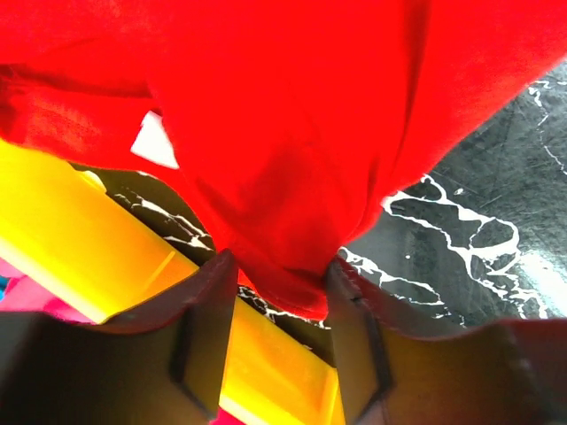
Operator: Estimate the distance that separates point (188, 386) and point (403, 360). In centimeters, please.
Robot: 5.1cm
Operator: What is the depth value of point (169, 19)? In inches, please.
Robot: 4.8in
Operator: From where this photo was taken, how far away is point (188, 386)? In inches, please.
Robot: 3.1in
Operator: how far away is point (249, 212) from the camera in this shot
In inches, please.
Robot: 5.6in
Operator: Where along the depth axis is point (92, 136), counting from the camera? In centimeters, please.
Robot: 15.5cm
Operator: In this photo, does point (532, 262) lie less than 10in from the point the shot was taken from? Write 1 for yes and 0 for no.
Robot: 1
